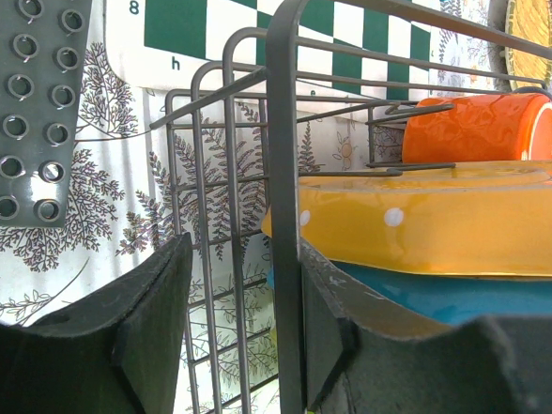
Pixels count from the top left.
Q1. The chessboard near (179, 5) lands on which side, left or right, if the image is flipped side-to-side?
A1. right

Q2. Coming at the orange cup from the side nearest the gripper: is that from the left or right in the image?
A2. left

